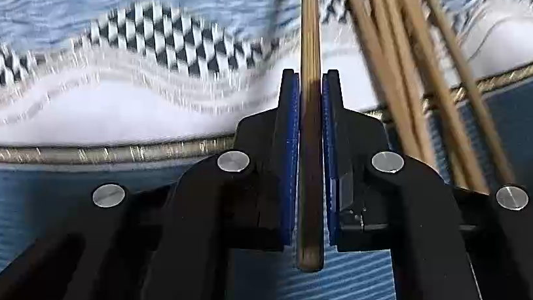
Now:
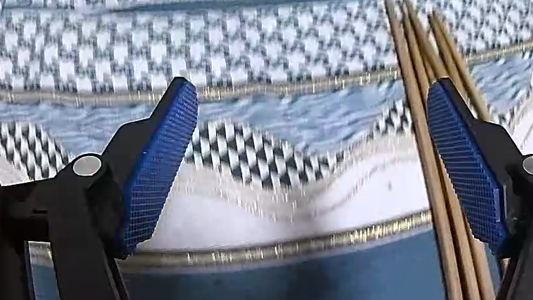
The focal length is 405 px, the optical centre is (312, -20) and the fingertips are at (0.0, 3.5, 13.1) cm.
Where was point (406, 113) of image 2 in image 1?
[350, 3]
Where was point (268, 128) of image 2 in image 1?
[197, 9]
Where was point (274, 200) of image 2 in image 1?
[200, 88]
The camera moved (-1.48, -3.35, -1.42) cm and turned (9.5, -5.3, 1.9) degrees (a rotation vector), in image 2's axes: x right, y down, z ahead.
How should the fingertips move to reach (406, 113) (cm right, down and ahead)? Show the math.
Same point in image 1: (350, 3)
Lens distortion: too large to triangulate
Depth by eye ~ 24.0 cm
Right of the camera ~ 5.9 cm
Down from the camera ~ 8.4 cm
From the fingertips = (right, down, depth) - fingertips = (5.9, 8.4, 24.0) - (0.0, 3.5, 13.1) = (5.9, 4.9, 10.9) cm
Between the fingers? no
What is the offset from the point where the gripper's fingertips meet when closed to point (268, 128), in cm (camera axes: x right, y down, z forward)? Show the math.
Same point in image 1: (197, 9)
Lens distortion: too large to triangulate
Depth by eye ~ 22.2 cm
Right of the camera ~ -2.6 cm
Down from the camera ~ 8.6 cm
From the fingertips = (right, down, depth) - fingertips = (-2.6, 8.6, 22.2) - (0.0, 3.5, 13.1) = (-2.6, 5.1, 9.1) cm
Between the fingers? no
